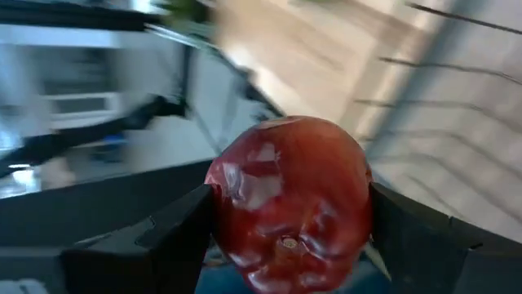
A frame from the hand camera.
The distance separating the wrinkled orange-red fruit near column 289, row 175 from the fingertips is 1 inch.
